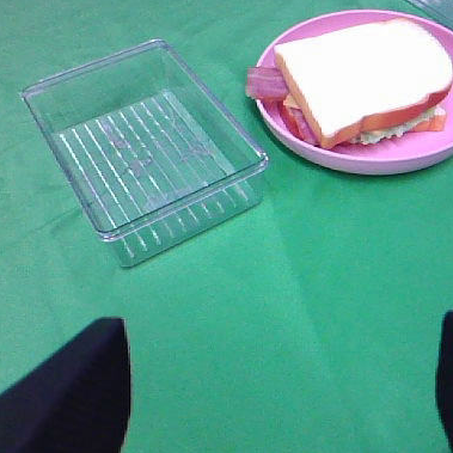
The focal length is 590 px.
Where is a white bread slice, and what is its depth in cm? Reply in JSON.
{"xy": [361, 78], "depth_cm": 49.1}
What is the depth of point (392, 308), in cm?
40.3
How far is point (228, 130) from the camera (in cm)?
47.3
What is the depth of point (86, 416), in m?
0.097
